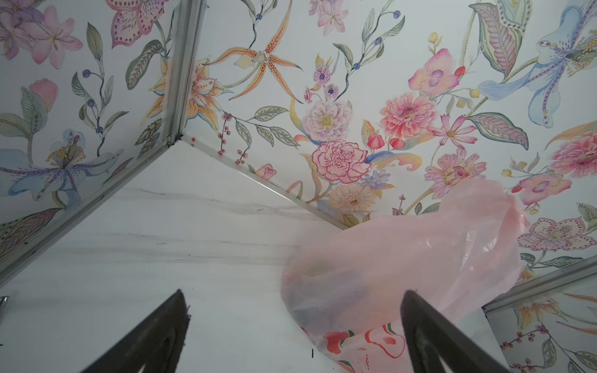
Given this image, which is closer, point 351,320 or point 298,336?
point 351,320

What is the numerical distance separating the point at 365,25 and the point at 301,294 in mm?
498

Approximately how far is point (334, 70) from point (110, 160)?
50.6 cm

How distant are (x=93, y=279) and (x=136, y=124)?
0.299m

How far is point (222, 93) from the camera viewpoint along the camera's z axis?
53.7 cm

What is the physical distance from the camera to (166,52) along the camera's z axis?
44.3 cm

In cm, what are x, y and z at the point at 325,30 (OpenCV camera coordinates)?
(5.5, -29.6, 43.4)

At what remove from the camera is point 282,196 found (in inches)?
24.82

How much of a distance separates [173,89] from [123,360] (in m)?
0.585

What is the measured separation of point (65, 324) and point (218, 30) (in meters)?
0.529

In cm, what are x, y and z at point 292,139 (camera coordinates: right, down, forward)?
(-1.8, -12.0, 58.3)

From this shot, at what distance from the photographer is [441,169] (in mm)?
575

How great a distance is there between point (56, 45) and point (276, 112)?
37.7cm

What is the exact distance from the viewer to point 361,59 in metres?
0.455

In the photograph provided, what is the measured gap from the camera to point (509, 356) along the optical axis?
0.714m

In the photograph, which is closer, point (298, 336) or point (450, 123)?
point (298, 336)

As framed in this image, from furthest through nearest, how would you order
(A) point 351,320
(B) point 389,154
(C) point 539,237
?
(C) point 539,237, (B) point 389,154, (A) point 351,320

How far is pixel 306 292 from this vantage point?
0.399 meters

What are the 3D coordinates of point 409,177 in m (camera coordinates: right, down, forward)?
(0.306, -0.025, 0.602)

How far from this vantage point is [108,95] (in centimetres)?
36.3

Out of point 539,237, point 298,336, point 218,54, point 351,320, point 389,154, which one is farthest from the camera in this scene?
point 539,237

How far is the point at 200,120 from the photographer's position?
58.7cm

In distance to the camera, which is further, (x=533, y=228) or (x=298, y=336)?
(x=533, y=228)
